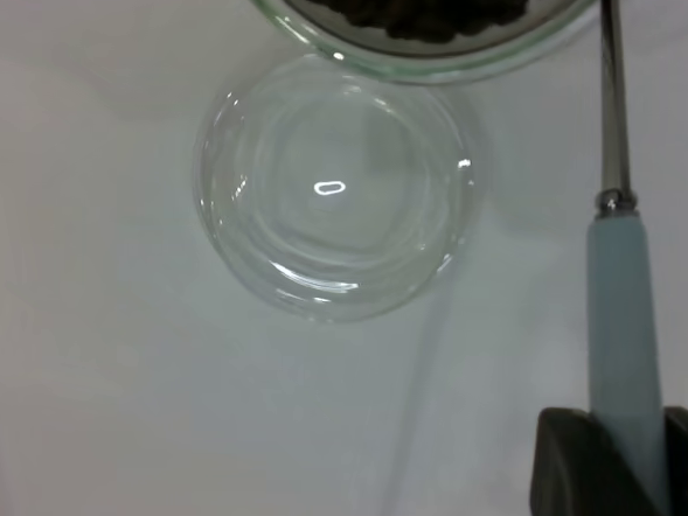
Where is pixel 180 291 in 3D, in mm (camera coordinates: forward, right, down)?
(254, -59, 12)

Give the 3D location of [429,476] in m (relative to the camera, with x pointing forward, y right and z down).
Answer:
(0.282, 0.034, 0.087)

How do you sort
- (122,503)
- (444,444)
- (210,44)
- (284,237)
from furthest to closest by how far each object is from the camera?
(122,503) > (444,444) > (284,237) > (210,44)

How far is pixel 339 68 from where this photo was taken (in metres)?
0.216

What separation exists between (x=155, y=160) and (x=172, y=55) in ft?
0.114

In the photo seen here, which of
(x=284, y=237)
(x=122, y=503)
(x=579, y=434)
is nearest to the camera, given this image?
(x=579, y=434)

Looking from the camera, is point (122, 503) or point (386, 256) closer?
point (386, 256)

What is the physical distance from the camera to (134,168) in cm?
23.5

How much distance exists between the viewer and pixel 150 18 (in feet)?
0.700

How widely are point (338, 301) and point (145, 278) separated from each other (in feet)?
0.227

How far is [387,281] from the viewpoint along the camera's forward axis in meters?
0.246

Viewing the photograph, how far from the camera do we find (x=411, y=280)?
24.5cm

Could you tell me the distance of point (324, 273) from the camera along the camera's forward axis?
246 millimetres

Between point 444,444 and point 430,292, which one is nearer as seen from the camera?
point 430,292

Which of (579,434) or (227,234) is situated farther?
(227,234)

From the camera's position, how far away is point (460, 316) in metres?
0.249

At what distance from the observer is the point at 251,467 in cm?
28.8

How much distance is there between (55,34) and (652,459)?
0.653ft

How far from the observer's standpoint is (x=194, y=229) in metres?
0.243

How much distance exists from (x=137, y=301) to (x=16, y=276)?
0.143ft

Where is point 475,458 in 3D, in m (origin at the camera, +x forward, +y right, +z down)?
(0.276, 0.051, 0.078)

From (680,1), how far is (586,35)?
0.025 m

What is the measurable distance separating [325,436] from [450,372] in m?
0.057
